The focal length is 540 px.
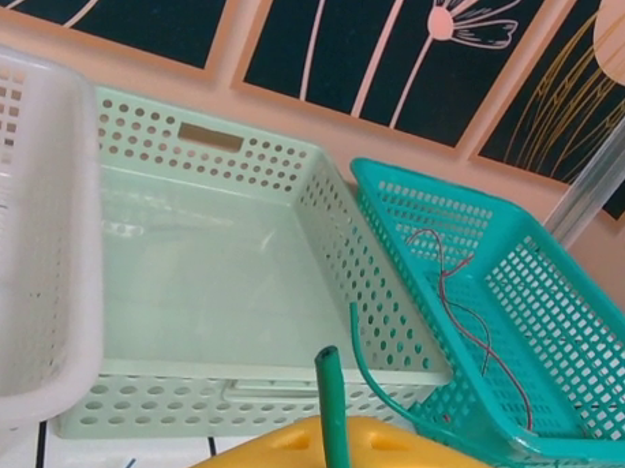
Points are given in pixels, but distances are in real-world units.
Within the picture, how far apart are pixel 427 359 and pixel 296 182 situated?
291mm

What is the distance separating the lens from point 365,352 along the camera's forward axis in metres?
0.462

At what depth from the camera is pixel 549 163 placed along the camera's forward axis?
0.799 metres

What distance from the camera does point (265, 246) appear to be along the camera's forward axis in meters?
0.551

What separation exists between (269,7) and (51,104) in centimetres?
23.2

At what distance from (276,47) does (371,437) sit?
0.546 metres

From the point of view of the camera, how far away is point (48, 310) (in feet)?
0.978

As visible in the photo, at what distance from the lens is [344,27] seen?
1.910ft

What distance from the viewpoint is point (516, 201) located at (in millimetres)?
829

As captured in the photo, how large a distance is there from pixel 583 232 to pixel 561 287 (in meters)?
0.330

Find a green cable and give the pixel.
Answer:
[333,420]

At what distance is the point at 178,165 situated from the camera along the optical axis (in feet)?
1.864

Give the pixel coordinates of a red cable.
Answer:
(442, 292)

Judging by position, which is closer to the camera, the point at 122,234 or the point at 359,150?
the point at 122,234

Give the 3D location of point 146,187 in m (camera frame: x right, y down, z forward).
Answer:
(-0.165, -0.046, 0.546)

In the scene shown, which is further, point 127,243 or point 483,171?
point 483,171

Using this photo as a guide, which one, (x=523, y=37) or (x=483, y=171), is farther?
(x=483, y=171)

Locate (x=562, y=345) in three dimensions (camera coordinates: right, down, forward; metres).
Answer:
(0.264, 0.118, 0.554)

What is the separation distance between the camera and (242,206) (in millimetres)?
591
